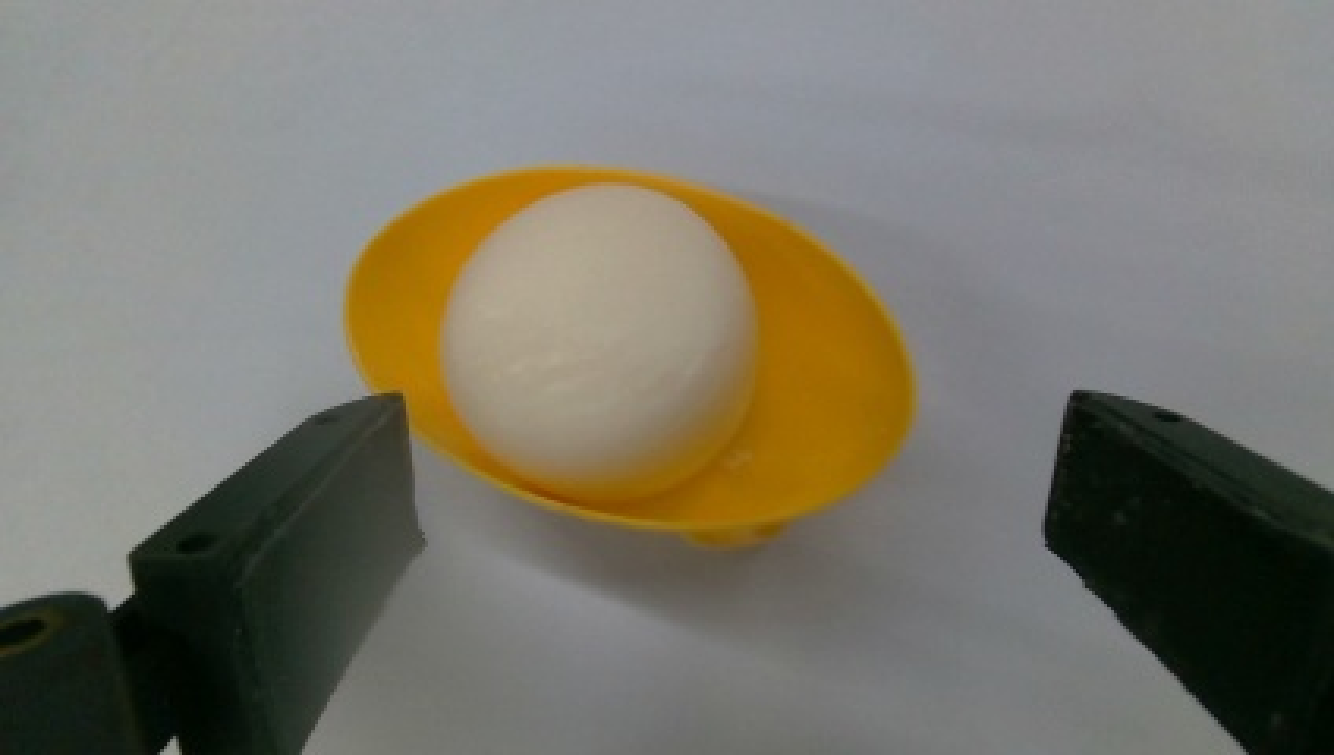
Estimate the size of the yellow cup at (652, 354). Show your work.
True span ≈ 12.9 cm
Opposite edges: (350, 279), (912, 419)
Apparent span = sqrt((912 - 350)^2 + (419 - 279)^2) = 579 px
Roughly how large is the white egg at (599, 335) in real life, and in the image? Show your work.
True span ≈ 6.8 cm
Opposite edges: (599, 184), (599, 498)
Apparent span = 498 - 184 = 314 px
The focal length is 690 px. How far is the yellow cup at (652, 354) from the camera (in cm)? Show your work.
Distance = focal length * true span / apparent span = 690 * 12.9 / 579 = 15.4 cm
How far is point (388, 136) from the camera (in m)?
0.25
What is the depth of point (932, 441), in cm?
17.5
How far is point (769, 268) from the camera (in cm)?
15.4
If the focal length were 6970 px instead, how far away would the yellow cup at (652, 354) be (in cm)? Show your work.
Distance = focal length * true span / apparent span = 6970 * 12.9 / 579 = 155.3 cm
